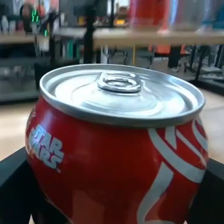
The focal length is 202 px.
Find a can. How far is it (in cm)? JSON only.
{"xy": [117, 137], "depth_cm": 5.9}
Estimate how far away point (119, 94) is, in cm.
7.5
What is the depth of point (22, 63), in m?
2.926
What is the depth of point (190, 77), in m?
0.572
